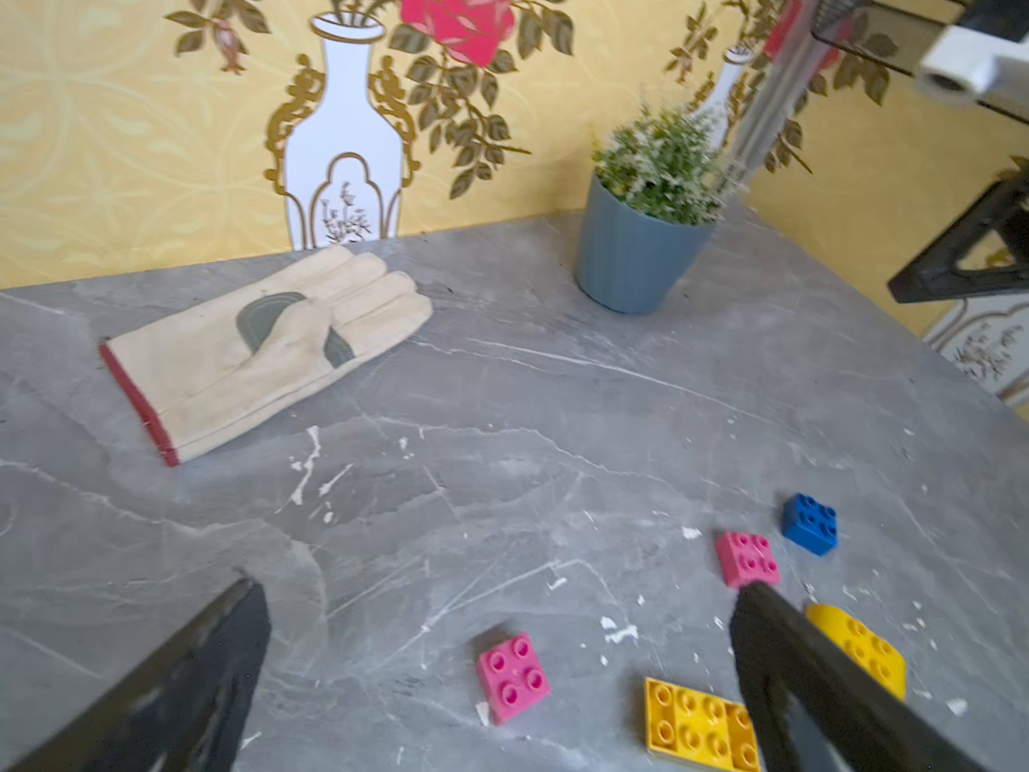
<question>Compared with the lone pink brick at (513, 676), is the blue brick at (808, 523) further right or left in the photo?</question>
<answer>right</answer>
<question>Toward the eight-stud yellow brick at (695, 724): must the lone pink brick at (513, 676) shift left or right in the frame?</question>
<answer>right</answer>
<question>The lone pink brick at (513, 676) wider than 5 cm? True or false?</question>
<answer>false</answer>
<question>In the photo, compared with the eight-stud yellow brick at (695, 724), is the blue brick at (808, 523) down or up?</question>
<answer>up</answer>
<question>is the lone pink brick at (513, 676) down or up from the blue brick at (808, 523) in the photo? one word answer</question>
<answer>down</answer>
